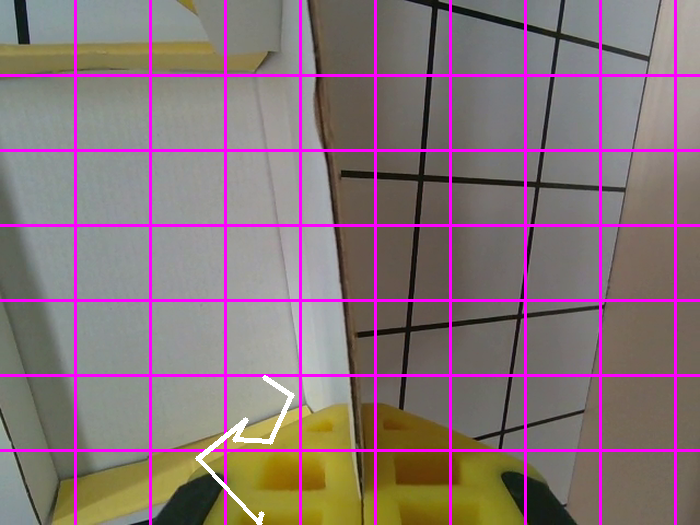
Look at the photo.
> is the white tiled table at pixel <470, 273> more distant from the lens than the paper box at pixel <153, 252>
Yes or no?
yes
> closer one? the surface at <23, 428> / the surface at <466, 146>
the surface at <23, 428>
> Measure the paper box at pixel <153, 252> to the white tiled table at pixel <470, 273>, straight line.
20.3 centimeters
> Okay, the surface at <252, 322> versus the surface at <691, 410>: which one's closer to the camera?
the surface at <252, 322>
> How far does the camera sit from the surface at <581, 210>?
33.5 centimeters
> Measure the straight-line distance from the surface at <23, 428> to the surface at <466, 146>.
28.5 centimeters
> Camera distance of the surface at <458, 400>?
32.5 centimeters
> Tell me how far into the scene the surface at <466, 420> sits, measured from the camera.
33.2 centimeters
